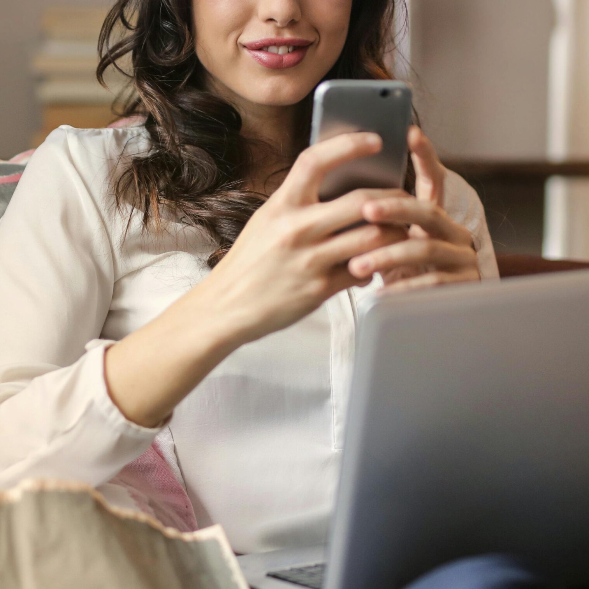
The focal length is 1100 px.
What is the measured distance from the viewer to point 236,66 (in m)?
1.12

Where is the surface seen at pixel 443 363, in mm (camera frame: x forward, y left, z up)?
(586, -80, -37)

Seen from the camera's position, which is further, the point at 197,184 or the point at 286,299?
the point at 197,184

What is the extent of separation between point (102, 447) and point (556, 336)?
1.14 ft

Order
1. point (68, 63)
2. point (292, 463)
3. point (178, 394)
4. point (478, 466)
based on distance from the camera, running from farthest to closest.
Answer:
point (68, 63) > point (292, 463) > point (178, 394) > point (478, 466)

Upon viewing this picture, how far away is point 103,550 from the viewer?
2.23 ft

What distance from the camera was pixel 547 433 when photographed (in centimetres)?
63

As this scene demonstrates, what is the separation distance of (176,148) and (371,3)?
303 millimetres

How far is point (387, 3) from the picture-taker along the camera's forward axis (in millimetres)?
1257

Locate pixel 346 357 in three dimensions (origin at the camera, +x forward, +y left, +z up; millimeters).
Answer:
(1021, -48, -59)

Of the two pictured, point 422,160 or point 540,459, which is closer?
point 540,459

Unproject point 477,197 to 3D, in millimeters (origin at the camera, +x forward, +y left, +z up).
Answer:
(1279, -215, 114)

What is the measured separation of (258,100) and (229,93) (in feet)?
0.29

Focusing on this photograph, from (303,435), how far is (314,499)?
0.19 feet

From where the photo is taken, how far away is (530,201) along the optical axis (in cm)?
254

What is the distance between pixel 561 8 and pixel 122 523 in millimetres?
2699

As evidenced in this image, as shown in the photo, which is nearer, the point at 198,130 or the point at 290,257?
the point at 290,257

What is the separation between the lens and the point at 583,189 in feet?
10.4

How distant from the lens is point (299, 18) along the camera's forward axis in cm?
108

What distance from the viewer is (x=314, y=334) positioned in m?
1.04

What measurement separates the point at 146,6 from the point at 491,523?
2.38 feet

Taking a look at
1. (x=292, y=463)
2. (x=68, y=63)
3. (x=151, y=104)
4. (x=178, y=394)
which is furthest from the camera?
(x=68, y=63)

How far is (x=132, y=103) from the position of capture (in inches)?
55.2
